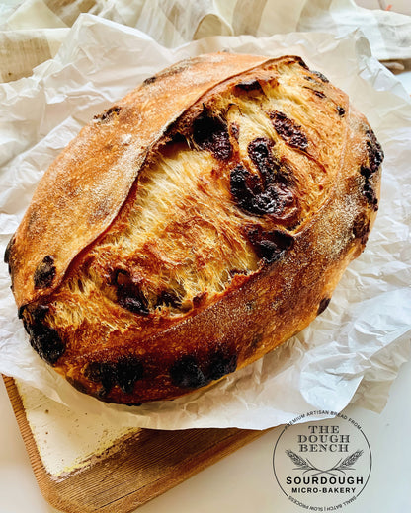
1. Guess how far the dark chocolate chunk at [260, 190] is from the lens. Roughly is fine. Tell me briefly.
In this image, the depth of the dark chocolate chunk at [260, 190] is roughly 48 cm.
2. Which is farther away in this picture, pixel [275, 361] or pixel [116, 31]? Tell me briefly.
From the camera's viewpoint, the farther of pixel [275, 361] and pixel [116, 31] is pixel [116, 31].
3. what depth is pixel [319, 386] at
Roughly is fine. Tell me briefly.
Seen from the camera, pixel [319, 386] lies at a depth of 50 cm.
